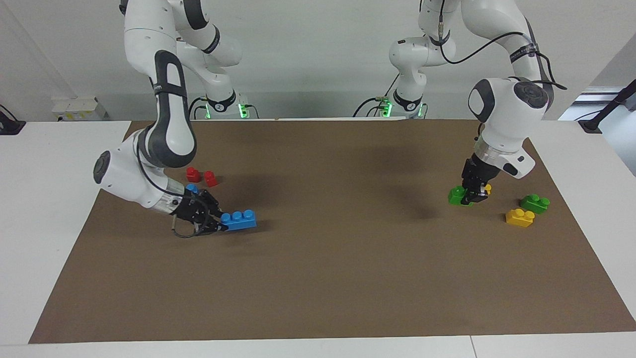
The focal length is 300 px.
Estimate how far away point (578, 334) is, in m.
0.805
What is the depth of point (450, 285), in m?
0.865
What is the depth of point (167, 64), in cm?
66.1
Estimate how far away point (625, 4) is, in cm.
156.0
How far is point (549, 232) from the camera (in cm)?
97.4
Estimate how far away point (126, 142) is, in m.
0.663
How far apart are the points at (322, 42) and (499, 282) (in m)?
1.381
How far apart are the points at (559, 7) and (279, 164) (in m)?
1.646
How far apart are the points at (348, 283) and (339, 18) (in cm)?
130.1
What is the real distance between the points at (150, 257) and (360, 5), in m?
1.420
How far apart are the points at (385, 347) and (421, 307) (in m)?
0.147
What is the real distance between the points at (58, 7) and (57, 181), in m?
0.952
